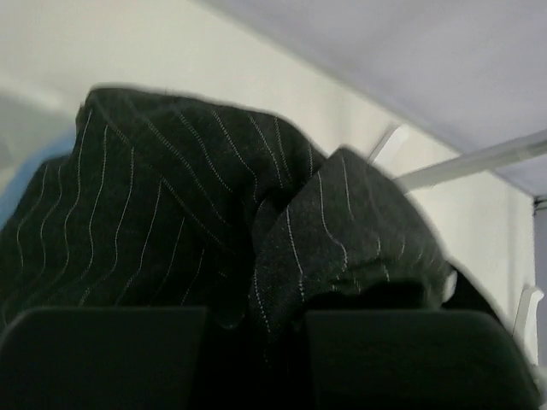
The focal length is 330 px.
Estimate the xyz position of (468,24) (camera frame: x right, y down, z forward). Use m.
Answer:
(0.265, -0.251, 0.450)

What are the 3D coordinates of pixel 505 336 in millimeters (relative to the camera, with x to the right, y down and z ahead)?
(23, 13, 34)

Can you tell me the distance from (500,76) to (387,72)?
0.173 m

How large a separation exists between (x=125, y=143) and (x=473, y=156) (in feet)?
1.168

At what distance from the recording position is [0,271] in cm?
13.2

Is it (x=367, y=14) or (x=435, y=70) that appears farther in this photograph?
(x=435, y=70)

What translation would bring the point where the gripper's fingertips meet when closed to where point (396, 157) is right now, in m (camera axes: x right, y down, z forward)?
(0.223, -0.111, 0.455)

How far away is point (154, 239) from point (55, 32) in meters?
0.374

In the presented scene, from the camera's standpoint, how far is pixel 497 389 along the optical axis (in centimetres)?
3.0

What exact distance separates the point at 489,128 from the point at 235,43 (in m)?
0.518

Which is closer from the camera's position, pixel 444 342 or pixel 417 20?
pixel 444 342

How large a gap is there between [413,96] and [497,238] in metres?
0.379

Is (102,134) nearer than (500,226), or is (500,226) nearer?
(102,134)

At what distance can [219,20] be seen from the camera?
1.549 ft

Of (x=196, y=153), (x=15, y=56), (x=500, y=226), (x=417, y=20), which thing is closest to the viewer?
(x=196, y=153)

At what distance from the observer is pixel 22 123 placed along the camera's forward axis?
31.0cm

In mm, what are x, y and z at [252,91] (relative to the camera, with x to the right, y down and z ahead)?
(-32, -168, 479)

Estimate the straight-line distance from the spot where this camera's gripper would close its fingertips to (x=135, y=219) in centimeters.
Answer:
5.8

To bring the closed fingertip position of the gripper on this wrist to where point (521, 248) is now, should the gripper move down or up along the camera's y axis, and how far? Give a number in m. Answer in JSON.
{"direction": "down", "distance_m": 0.075}

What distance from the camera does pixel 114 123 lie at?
136 millimetres

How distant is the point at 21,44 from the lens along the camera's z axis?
34.8 cm

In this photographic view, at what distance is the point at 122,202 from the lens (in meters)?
0.129

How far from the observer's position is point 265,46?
19.85 inches

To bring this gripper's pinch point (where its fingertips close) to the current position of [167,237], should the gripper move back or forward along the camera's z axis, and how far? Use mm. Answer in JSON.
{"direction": "back", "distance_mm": 24}

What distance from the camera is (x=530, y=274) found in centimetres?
77.1

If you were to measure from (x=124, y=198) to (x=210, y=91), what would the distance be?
1.160 ft

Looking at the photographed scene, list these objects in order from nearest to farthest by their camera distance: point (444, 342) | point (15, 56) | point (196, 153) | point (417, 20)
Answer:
point (444, 342) → point (196, 153) → point (15, 56) → point (417, 20)
